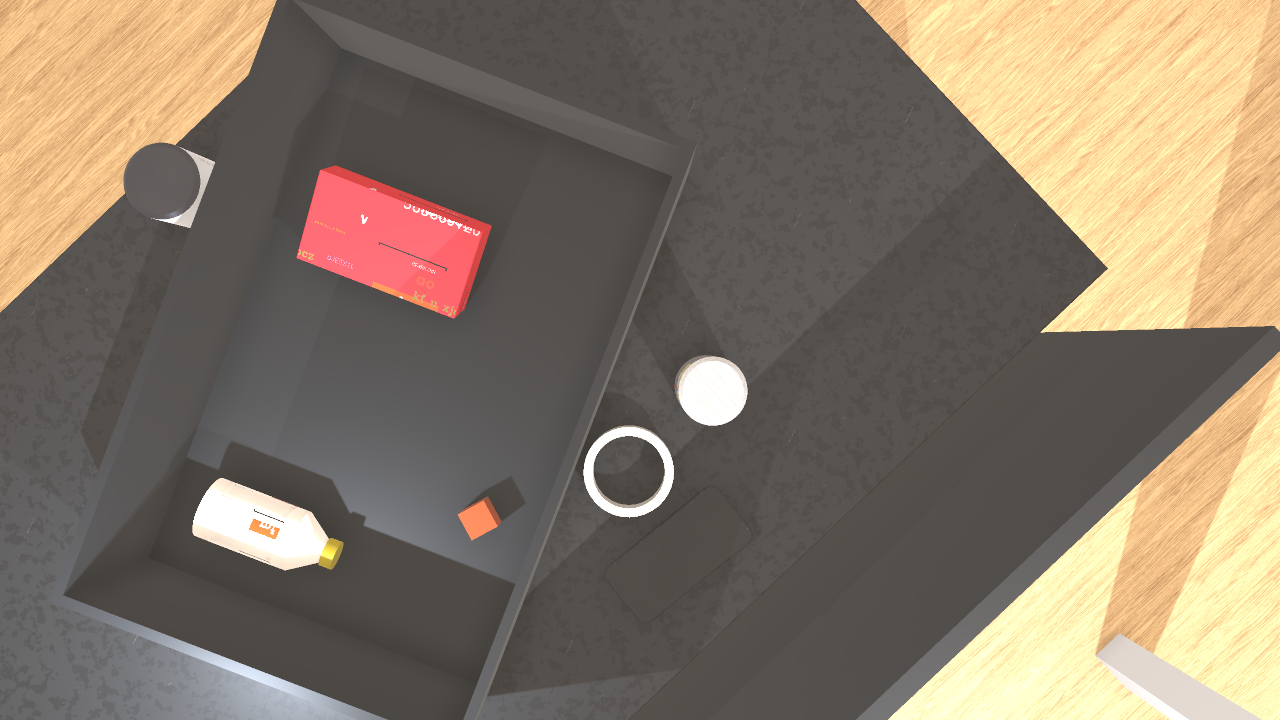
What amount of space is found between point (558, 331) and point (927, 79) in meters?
0.475

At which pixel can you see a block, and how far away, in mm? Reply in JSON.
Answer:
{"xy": [479, 518], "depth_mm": 1100}

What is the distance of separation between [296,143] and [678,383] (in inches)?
18.50

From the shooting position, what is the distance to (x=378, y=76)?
1.123 m

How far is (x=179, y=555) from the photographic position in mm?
1131

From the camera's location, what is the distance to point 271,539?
1.067 m

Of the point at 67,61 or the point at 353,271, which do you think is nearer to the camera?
the point at 353,271

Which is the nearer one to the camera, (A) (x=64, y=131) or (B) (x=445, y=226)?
(B) (x=445, y=226)

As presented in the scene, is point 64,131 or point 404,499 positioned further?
point 64,131

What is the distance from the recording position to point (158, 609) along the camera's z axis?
1.013 metres

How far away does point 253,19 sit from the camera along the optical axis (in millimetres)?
2069

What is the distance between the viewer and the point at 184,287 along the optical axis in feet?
3.182

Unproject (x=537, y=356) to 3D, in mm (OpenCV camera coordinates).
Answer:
(-109, -4, 1128)

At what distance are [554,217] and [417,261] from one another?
0.153m

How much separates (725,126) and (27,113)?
5.295ft

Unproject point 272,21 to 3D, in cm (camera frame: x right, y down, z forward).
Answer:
(-33.1, -30.5, 95.6)

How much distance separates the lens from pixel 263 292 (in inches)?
44.36

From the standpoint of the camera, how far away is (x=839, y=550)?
141.5 cm
